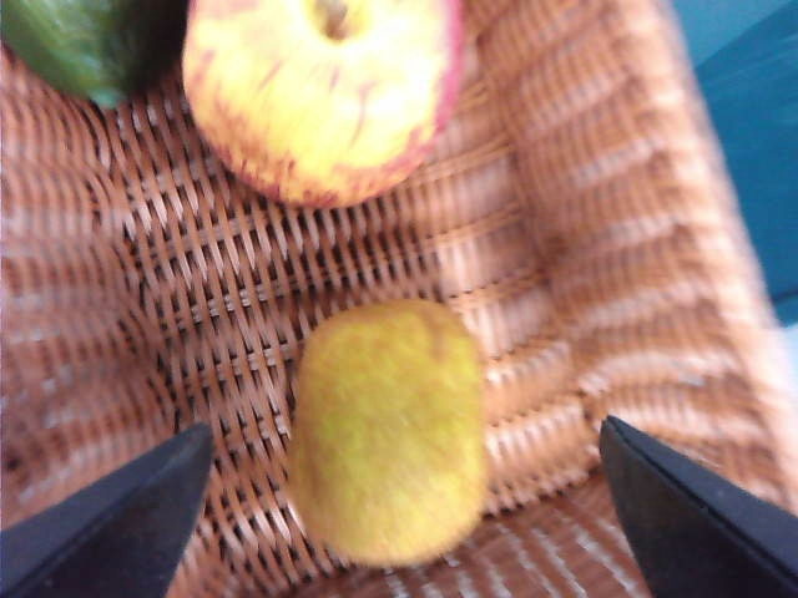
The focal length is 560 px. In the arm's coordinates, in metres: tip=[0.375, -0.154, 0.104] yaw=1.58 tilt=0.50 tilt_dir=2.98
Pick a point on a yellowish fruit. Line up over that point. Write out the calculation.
Yellowish fruit: pixel (388, 430)
Spot straight below the gripper: (407, 429)
Error right in the image ≈ -0.004 m
Error up in the image ≈ 0.000 m
Image right, in the arm's axes = (cos(yaw), sin(yaw)) = (cos(1.58), sin(1.58)) = (-0.009, 1.000)
Image up, in the arm's axes = (-sin(yaw), cos(yaw)) = (-1.000, -0.009)
Move = error right * image right + error up * image up = -0.004 * (-0.009, 1.000) + 0.000 * (-1.000, -0.009) = (0.000, -0.004) m
New position = tip + move = (0.375, -0.154) + (0.000, -0.004) = (0.375, -0.158) m
Length of the move = sqrt(0.000^2 + (-0.004)^2) = 0.004 m
Already lined up (within 0.02 m)? 0.004 < 0.02, so yes
